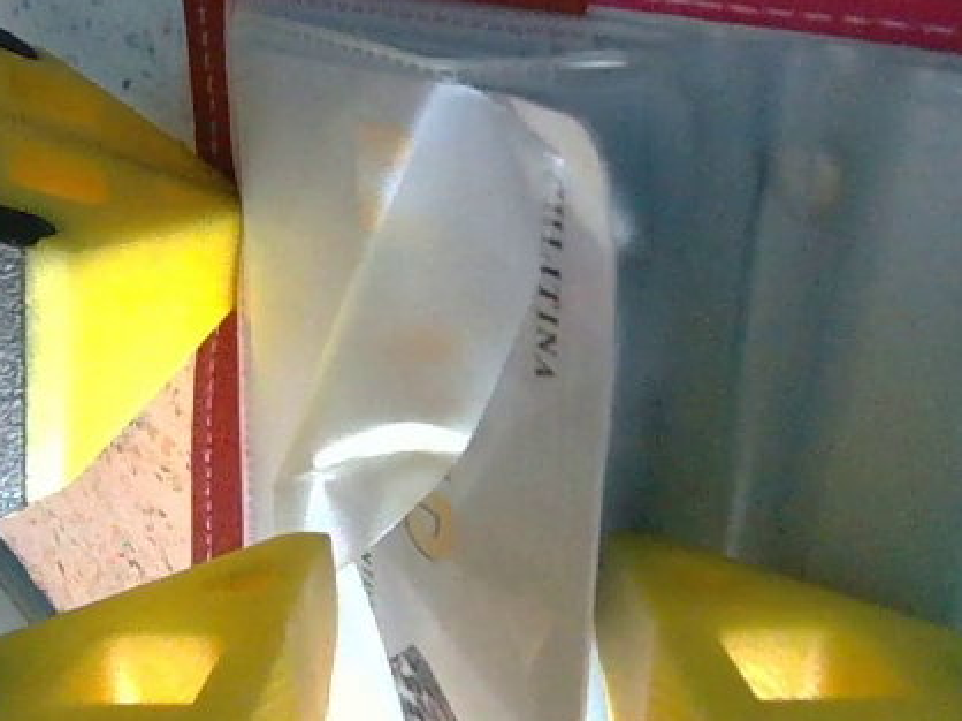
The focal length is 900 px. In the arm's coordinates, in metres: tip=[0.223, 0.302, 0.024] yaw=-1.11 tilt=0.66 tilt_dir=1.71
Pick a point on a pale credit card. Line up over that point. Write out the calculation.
Pale credit card: pixel (452, 328)
Spot straight below the gripper: (486, 561)
Error right in the image ≈ -0.005 m
Error up in the image ≈ 0.025 m
Image right, in the arm's axes = (cos(yaw), sin(yaw)) = (cos(-1.11), sin(-1.11)) = (0.445, -0.896)
Image up, in the arm's axes = (-sin(yaw), cos(yaw)) = (0.896, 0.445)
Move = error right × image right + error up × image up = -0.005 × (0.445, -0.896) + 0.025 × (0.896, 0.445) = (0.020, 0.016) m
New position = tip + move = (0.223, 0.302) + (0.020, 0.016) = (0.243, 0.318) m
Length of the move = √(0.020² + 0.016²) = 0.026 m
Lined up to begin with (within 0.02 m)? 0.026 ≥ 0.02, so no
